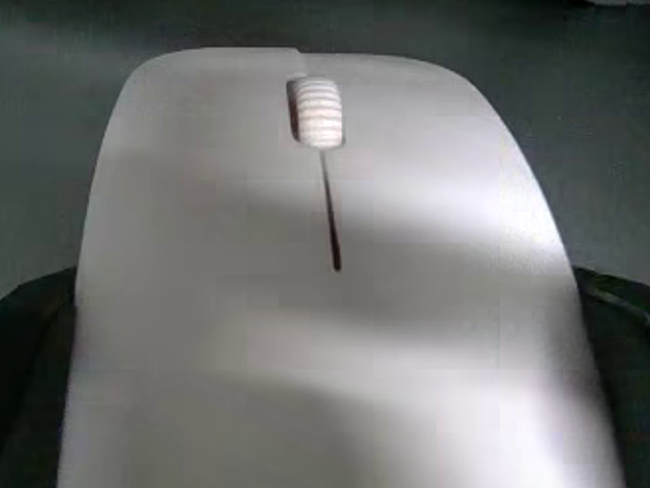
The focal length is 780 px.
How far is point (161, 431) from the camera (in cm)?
7.5
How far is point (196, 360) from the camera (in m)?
0.079
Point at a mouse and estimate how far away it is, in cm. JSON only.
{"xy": [340, 467], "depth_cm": 7.3}
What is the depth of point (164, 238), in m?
0.090
